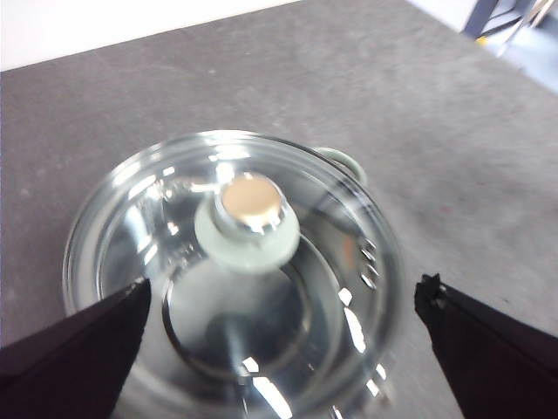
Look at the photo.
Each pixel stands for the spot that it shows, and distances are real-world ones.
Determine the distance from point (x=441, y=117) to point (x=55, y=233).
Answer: My estimate is 59.2 centimetres.
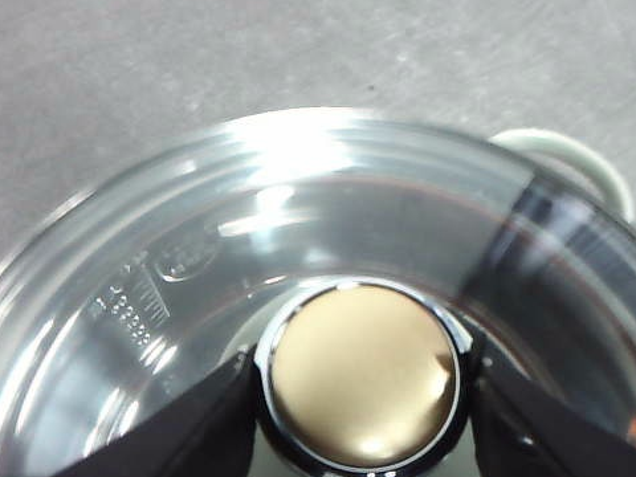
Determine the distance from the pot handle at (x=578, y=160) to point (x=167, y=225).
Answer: My estimate is 17.2 centimetres.
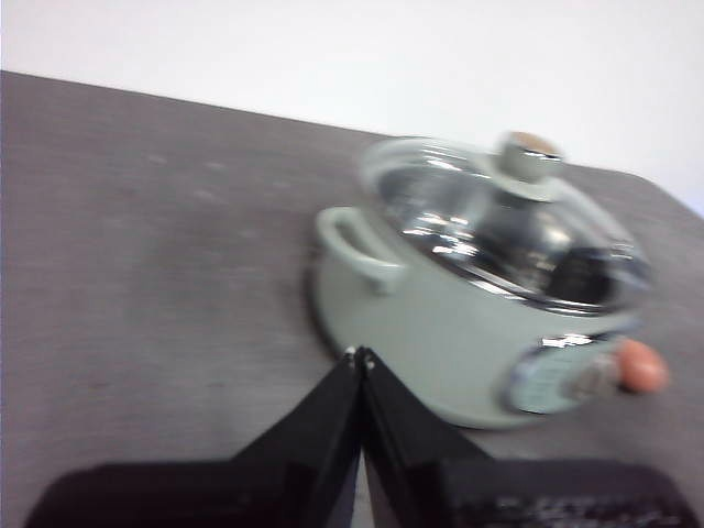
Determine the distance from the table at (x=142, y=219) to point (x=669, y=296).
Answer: My estimate is 64.9 centimetres.
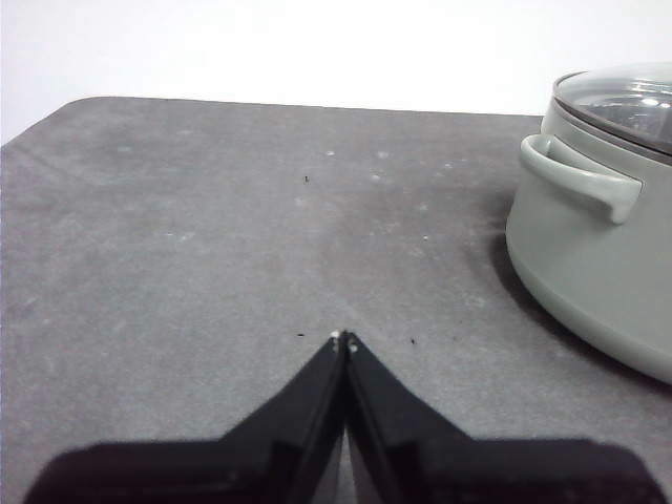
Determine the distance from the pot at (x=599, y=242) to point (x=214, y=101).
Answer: My estimate is 63.4 centimetres.
